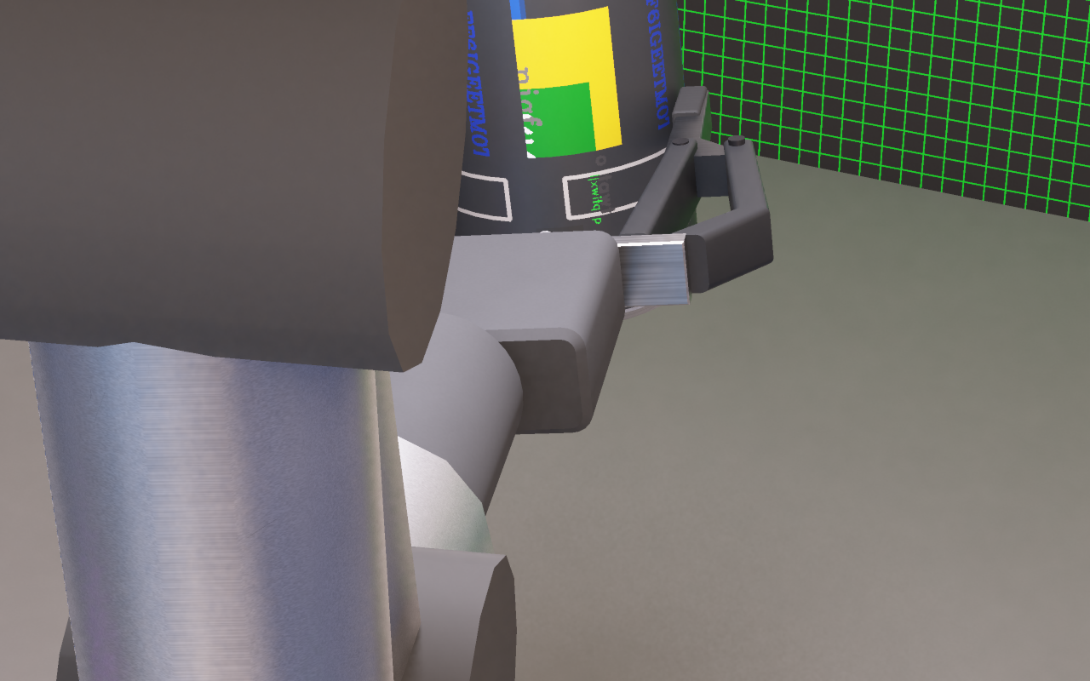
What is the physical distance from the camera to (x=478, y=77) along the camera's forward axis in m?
0.826

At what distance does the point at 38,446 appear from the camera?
1396 mm

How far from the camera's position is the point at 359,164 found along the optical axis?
0.396m

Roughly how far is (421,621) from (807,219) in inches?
42.60

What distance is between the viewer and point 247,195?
400 mm

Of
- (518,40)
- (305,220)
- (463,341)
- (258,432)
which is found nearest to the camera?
(305,220)

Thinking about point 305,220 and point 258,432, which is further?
point 258,432

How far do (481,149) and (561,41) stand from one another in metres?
0.041

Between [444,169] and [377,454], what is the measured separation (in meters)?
0.052

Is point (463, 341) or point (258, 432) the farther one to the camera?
point (463, 341)

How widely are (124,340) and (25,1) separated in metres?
0.052

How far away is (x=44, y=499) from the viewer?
1357mm

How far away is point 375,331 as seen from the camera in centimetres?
41.0

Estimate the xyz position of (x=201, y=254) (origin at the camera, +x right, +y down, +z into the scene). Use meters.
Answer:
(-0.046, -0.012, 0.405)

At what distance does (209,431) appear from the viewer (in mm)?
436

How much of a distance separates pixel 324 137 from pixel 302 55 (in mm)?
12

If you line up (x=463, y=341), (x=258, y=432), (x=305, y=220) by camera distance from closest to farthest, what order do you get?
(x=305, y=220) < (x=258, y=432) < (x=463, y=341)

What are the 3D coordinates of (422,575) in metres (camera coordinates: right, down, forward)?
(-0.022, 0.043, 0.543)

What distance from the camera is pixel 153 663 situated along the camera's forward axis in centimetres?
46.7

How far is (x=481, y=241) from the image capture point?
0.737 metres

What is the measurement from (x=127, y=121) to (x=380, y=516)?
0.102 m

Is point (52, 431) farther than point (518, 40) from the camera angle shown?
No

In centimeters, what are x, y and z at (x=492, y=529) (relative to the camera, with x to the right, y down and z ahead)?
(-2.3, 8.4, 133.9)
